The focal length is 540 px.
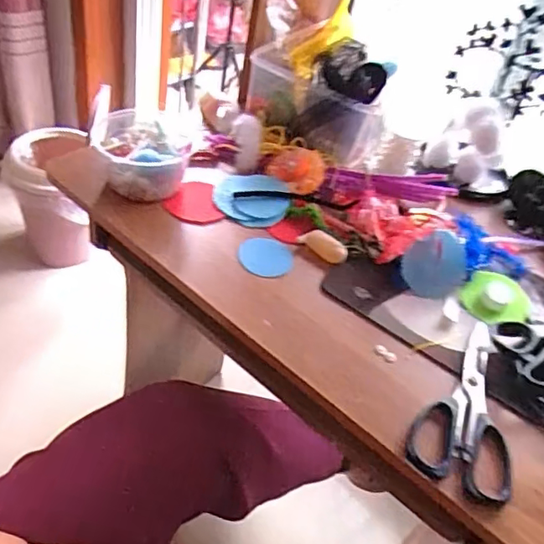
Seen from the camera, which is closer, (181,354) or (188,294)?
(188,294)

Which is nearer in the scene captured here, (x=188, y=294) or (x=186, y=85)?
(x=188, y=294)

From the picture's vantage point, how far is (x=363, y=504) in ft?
4.604

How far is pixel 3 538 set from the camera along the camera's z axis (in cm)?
43.4

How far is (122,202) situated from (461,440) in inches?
16.40

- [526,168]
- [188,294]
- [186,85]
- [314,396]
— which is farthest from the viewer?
[186,85]

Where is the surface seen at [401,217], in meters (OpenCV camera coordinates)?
(0.147, -0.062, 0.612)

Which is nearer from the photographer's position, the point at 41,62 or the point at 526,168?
the point at 526,168

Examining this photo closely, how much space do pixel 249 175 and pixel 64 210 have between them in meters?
0.777

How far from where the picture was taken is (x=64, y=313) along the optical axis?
135.1cm

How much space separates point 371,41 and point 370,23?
0.134ft

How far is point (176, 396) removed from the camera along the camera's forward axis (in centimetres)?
56.9

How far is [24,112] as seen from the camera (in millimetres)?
1497

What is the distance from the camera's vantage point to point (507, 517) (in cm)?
41.7

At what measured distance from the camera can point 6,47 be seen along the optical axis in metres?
1.387

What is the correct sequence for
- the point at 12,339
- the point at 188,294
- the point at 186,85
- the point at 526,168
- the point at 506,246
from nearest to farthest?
the point at 188,294 < the point at 506,246 < the point at 526,168 < the point at 12,339 < the point at 186,85

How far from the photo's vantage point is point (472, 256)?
58.3cm

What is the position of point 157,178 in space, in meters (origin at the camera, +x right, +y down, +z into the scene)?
(-0.130, -0.106, 0.609)

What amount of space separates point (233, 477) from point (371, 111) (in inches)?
17.81

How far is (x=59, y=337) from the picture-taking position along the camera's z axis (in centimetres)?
132.1

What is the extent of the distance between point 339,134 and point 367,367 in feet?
1.121

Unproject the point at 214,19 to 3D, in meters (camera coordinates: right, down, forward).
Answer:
(-0.220, -0.959, 2.029)

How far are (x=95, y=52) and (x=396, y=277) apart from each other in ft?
3.986
